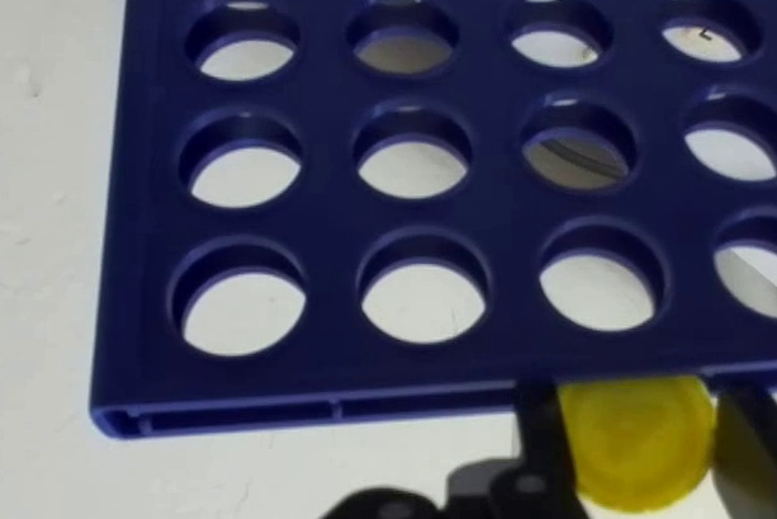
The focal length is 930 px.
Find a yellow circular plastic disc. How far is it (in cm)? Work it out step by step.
Location: (636, 448)
Opposite edges: (635, 379), (643, 512)
Span in pixels = √((643 - 635)² + (512 - 379)²) = 133 px
Actual span ≈ 2.3 cm
Depth = focal length × actual span / span in pixels = 930 × 2.3 / 133 = 16.1 cm
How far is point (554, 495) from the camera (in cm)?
12.3
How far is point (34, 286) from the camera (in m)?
0.28
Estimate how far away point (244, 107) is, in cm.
18.6
